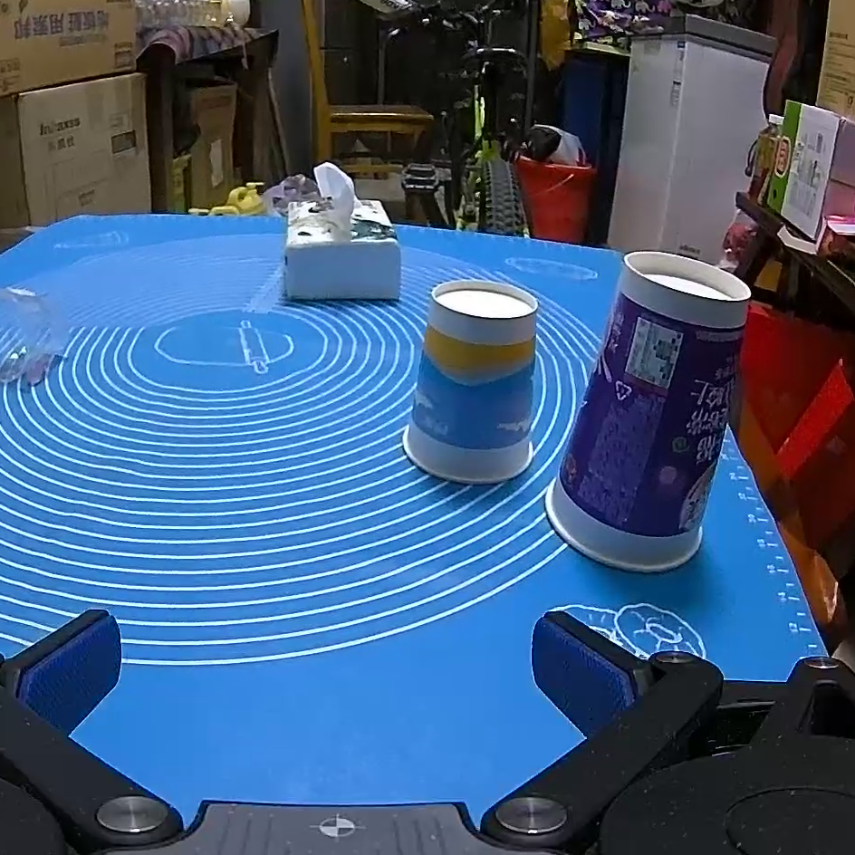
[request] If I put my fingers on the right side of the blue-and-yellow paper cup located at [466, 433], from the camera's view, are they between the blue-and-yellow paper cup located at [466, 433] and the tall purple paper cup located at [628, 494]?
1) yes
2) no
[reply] 1
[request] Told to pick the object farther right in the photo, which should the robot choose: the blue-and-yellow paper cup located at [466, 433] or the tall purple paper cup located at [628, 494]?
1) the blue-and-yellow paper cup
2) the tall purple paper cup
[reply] 2
